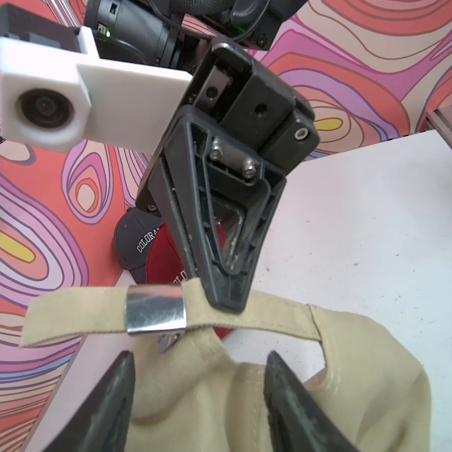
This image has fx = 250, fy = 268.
Am I, at my fingertips, closer than 2 cm to the tan fabric strap near (x=75, y=313)? Answer: No.
Which way and how far, horizontally and vertically, to line the fingers up with the shiny metal slide buckle near (x=156, y=313) (cm)? Round it. Answer: Left 1 cm, up 2 cm.
Please report the distance between the lens and the shiny metal slide buckle near (x=156, y=313). [cm] Round it. Answer: 9 cm.
